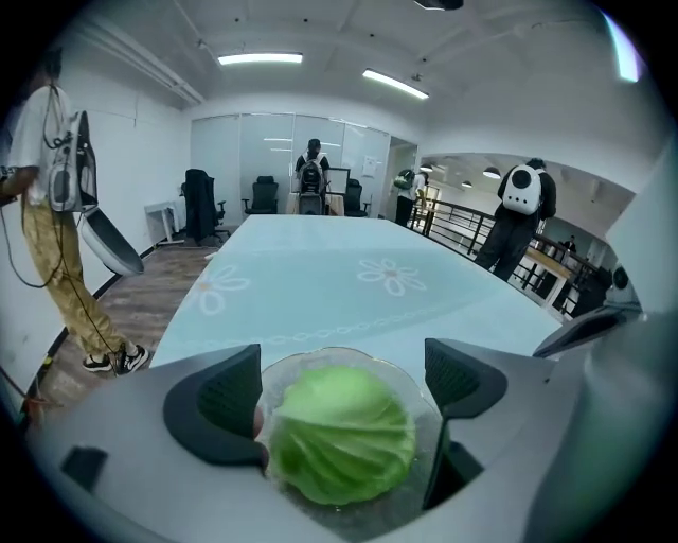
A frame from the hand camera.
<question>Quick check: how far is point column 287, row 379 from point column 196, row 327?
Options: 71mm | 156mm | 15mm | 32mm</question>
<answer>156mm</answer>
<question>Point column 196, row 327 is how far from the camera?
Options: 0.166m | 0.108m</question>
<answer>0.166m</answer>
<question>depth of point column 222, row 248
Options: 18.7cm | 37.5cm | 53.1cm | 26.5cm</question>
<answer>37.5cm</answer>
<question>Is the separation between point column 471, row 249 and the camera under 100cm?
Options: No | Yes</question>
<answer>No</answer>
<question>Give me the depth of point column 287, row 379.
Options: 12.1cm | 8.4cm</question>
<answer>12.1cm</answer>
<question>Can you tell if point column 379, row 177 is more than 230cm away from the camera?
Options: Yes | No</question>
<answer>Yes</answer>
